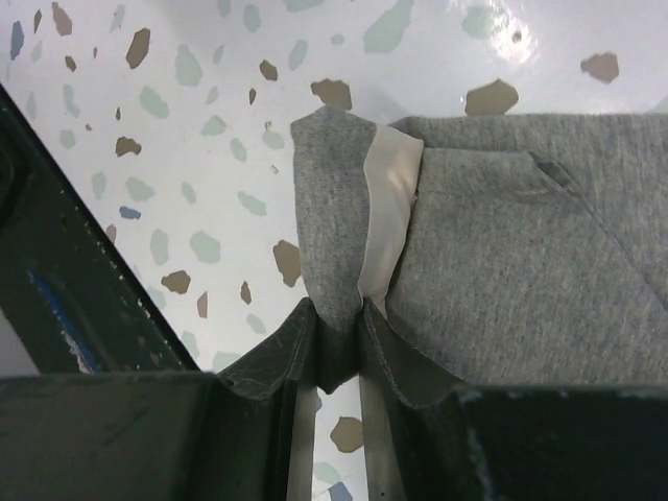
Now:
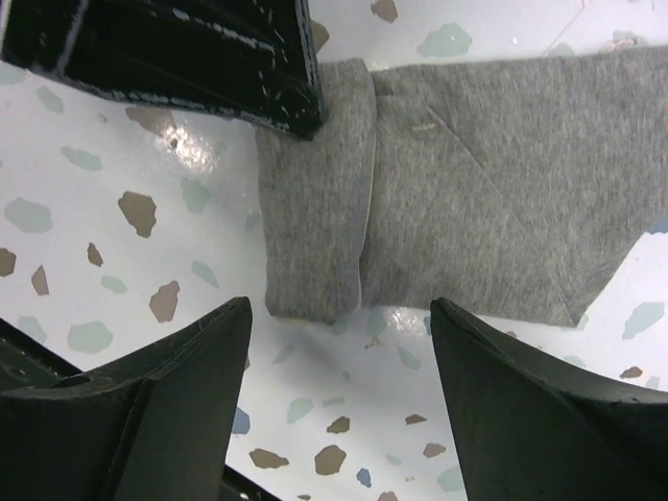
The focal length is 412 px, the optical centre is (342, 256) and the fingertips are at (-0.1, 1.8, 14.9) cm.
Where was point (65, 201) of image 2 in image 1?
[232, 239]
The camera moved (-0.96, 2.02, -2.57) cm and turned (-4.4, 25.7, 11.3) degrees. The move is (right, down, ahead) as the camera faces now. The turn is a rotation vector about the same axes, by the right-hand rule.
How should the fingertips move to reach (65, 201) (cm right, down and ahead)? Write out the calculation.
Match in image 1: (232, 239)
Lens distortion: small
With the camera's turn undone = (232, 239) rotated by (4.4, -25.7, -11.3) degrees = (-17, 248)
Disparity in x = -17 − 65 = -82 px
Pixels from centre = -17 − 342 = -359 px
Depth = (focal length × move right − pixels from centre × move ahead) / disparity = (412 × (-0.96) − (-359) × (-2.57)) / (-82) = (-395.52 − 922.63) / (-82) = -1318.15 / (-82) = 16.1 cm
Right of the camera ≈ -11.0 cm
Down from the camera ≈ -2.2 cm
Offset = (right, down, depth) − fingertips = (-11.0, -2.2, 16.1) − (-0.1, 1.8, 14.9) = (-10.9, -4.0, 1.2) cm
Between the fingers? no
